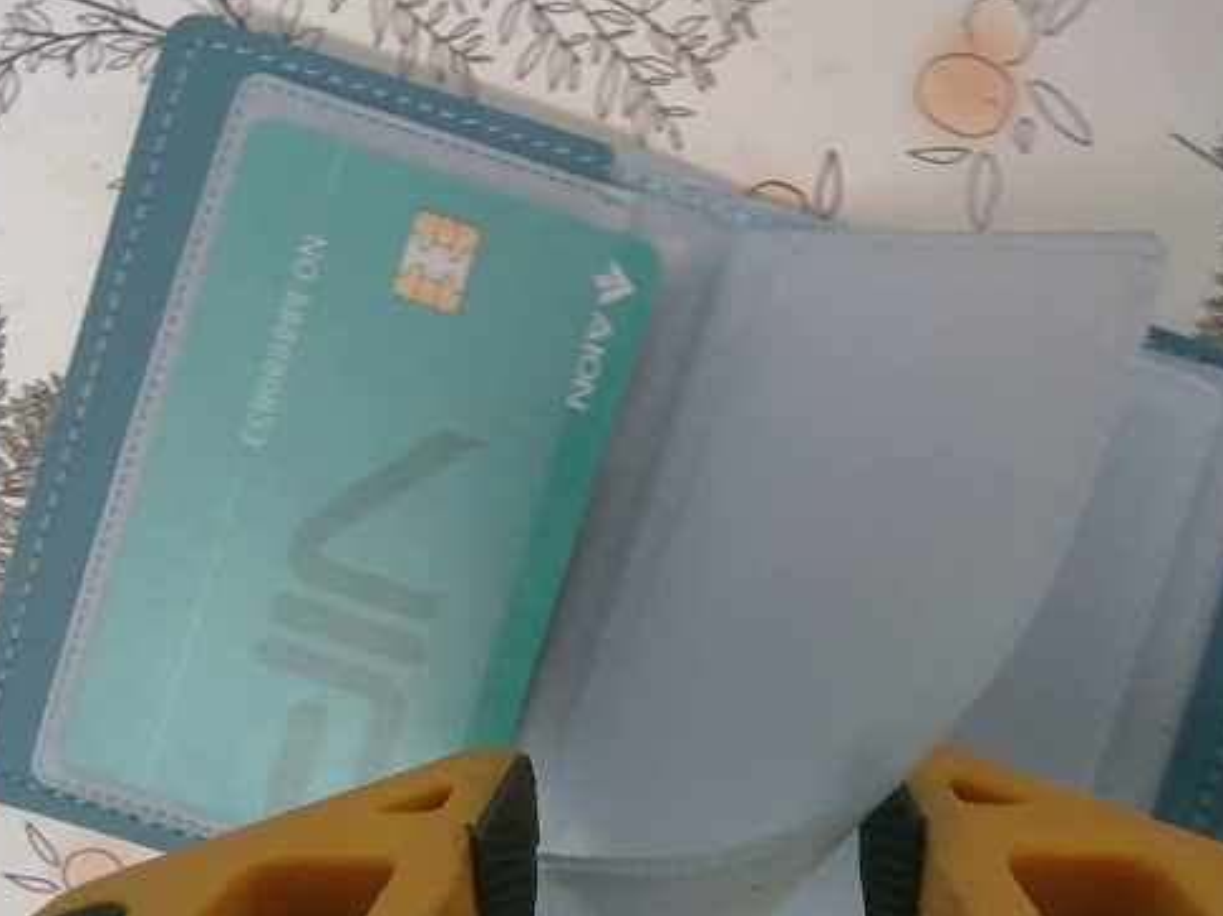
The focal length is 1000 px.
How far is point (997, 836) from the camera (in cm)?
7.2
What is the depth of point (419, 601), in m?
0.13
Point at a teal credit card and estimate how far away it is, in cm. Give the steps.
Pixel: (392, 372)
Opposite edges: (132, 425), (565, 562)
Apparent span = sqrt((565 - 132)**2 + (562 - 425)**2) = 454 px
True span ~ 5.8 cm
Depth = focal length * true span / apparent span = 1000 * 5.8 / 454 = 12.8 cm
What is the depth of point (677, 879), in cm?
11.7
